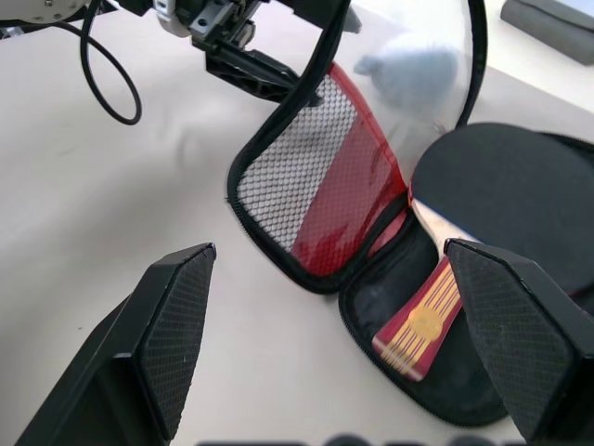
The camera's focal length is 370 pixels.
[request] How far does pixel 91,248 lie from the point of view of this shot, in cm?
[reply] Roughly 26.4 centimetres.
[request] Work out whether pixel 179,180 or pixel 314,262 is the more distant one.
[reply] Pixel 179,180.
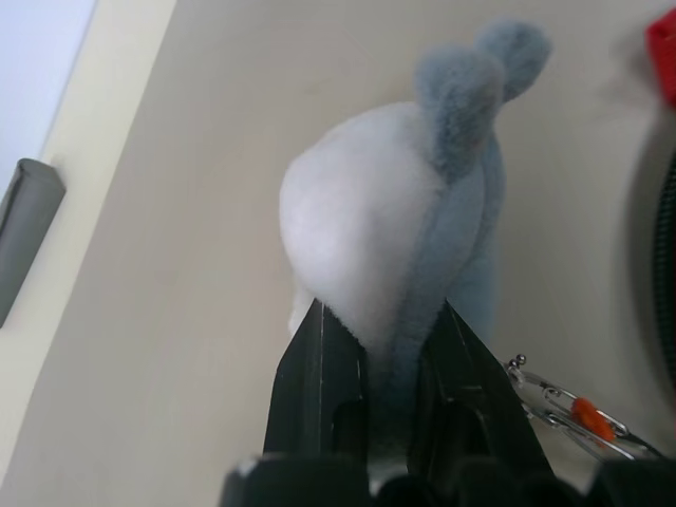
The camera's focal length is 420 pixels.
[request] How far does pixel 442,363 lie from the point of view of this shot, in cm?
[reply] Roughly 6.3 centimetres.
[request] Work out whether pixel 651,229 or the fluffy white-and-blue plush charm at pixel 396,231 is the more distant one.
[reply] Pixel 651,229.
